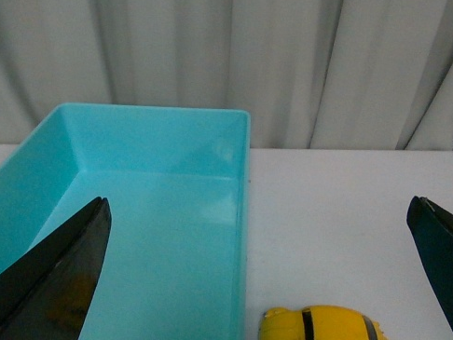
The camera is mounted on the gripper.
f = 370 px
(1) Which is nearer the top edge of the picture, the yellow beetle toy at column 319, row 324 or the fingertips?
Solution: the fingertips
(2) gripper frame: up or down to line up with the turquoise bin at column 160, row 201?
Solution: down
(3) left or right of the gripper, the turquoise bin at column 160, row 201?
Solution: left
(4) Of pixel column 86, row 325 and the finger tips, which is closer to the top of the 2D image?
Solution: the finger tips
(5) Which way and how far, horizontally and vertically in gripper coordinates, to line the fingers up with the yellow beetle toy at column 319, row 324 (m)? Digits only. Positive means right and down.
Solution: (0.067, 0.208)
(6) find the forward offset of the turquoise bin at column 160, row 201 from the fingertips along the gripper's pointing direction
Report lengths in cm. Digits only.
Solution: 27.2
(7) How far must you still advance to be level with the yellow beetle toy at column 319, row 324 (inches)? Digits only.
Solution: 3.6
